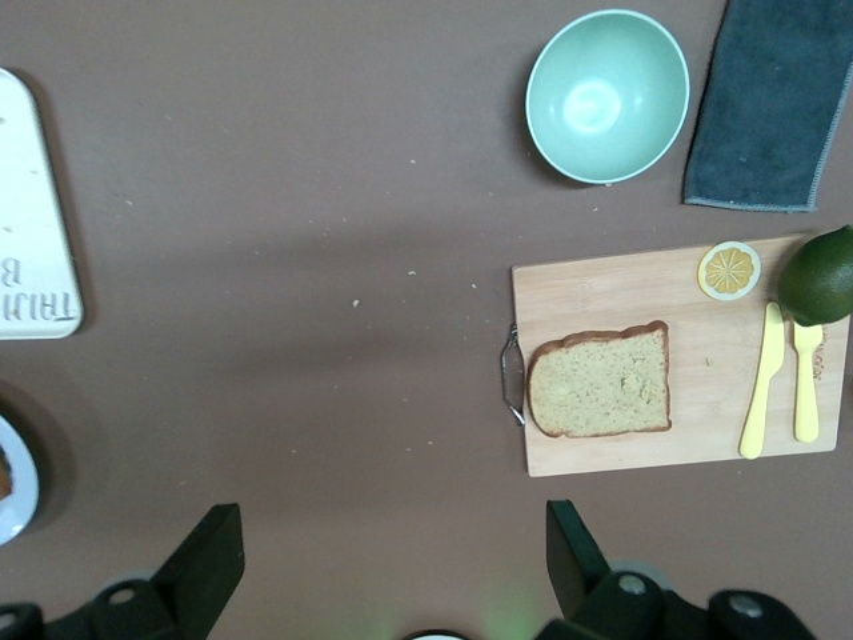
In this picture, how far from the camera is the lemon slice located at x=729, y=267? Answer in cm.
49.7 centimeters
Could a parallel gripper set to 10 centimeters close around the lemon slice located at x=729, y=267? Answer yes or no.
yes
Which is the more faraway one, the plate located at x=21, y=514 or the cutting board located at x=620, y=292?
the plate
